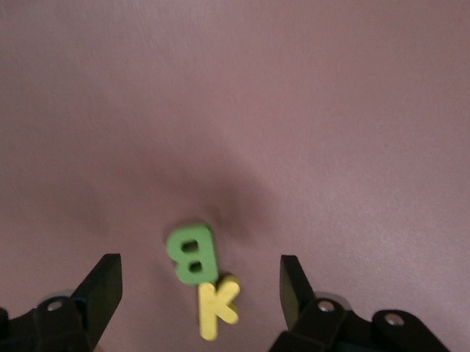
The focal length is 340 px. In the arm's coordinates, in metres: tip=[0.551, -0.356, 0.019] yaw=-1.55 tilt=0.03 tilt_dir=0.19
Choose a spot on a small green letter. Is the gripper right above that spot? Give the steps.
Small green letter: pixel (190, 245)
Spot straight below the gripper: (202, 265)
Offset right in the picture ≈ -0.007 m
Offset up in the picture ≈ 0.008 m
Picture right, in the arm's axes = (cos(yaw), sin(yaw)) = (cos(-1.55), sin(-1.55)) = (0.021, -1.000)
Picture up, in the arm's axes = (-sin(yaw), cos(yaw)) = (1.000, 0.021)
Move = offset right × picture right + offset up × picture up = -0.007 × (0.021, -1.000) + 0.008 × (1.000, 0.021) = (0.008, 0.007) m
Goal = tip + move = (0.551, -0.356) + (0.008, 0.007) = (0.559, -0.349) m
Length of the move = √(0.008² + 0.007²) = 0.011 m
Lined up (within 0.02 m)? 0.011 < 0.02, so yes
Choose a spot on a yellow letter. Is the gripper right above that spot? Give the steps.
Yellow letter: pixel (215, 300)
Spot straight below the gripper: (202, 265)
Offset right in the picture ≈ 0.007 m
Offset up in the picture ≈ -0.021 m
Picture right, in the arm's axes = (cos(yaw), sin(yaw)) = (cos(-1.55), sin(-1.55)) = (0.021, -1.000)
Picture up, in the arm's axes = (-sin(yaw), cos(yaw)) = (1.000, 0.021)
Move = offset right × picture right + offset up × picture up = 0.007 × (0.021, -1.000) + (-0.021) × (1.000, 0.021) = (-0.021, -0.007) m
Goal = tip + move = (0.551, -0.356) + (-0.021, -0.007) = (0.530, -0.363) m
Length of the move = √((-0.021)² + (-0.007)²) = 0.022 m
Lined up (within 0.02 m)? 0.022 ≥ 0.02, so no
